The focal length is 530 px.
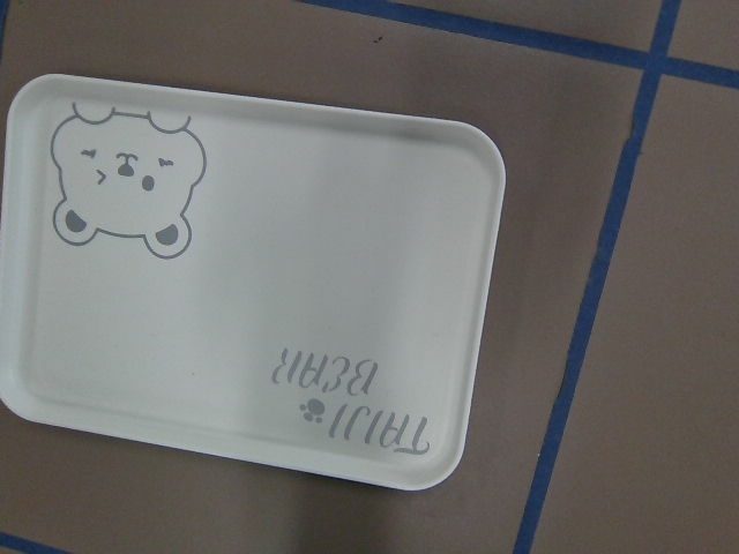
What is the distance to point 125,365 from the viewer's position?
34.8 centimetres

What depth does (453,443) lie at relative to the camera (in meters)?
0.329

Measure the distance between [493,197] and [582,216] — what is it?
0.175 ft

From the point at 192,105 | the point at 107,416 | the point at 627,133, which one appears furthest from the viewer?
the point at 107,416

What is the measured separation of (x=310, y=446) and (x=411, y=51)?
0.251 meters

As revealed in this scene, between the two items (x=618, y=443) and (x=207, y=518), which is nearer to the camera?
(x=618, y=443)

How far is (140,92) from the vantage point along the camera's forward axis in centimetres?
33.0

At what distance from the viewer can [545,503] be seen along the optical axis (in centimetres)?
33.0

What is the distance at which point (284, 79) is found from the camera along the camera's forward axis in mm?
325

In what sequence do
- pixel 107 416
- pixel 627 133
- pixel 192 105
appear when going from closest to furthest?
pixel 627 133 < pixel 192 105 < pixel 107 416

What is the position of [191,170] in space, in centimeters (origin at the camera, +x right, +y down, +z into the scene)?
(-11.2, -6.6, 33.4)

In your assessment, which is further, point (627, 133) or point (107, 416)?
point (107, 416)

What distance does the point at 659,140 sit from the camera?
1.007ft

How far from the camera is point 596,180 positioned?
1.023ft

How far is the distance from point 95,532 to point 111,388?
4.06 inches

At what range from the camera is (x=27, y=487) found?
364 millimetres

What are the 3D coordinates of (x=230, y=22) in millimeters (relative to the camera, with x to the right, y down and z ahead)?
(-86, -154, 325)

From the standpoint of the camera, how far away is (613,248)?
314 mm

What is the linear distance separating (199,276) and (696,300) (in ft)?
0.990

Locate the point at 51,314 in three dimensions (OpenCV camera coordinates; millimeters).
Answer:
(-209, 26, 349)

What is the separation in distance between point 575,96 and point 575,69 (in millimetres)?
15

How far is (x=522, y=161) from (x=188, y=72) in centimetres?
21.1

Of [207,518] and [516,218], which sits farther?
[207,518]
